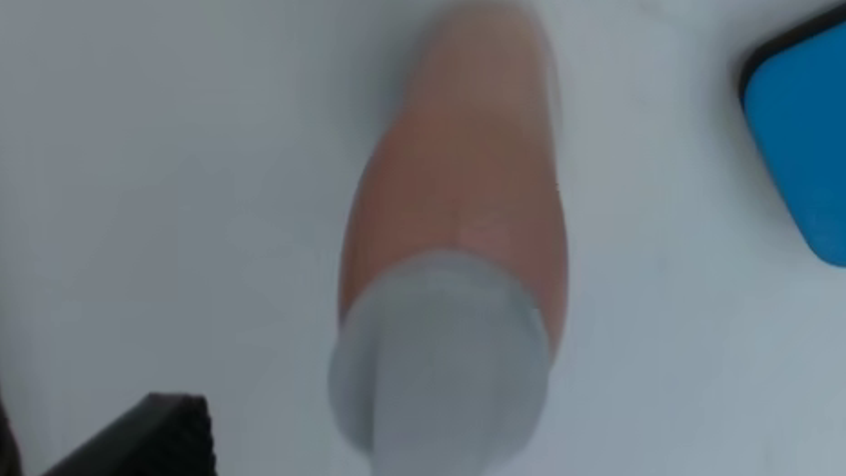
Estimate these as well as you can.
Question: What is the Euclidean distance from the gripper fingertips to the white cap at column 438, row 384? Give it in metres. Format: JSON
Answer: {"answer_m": 0.02}

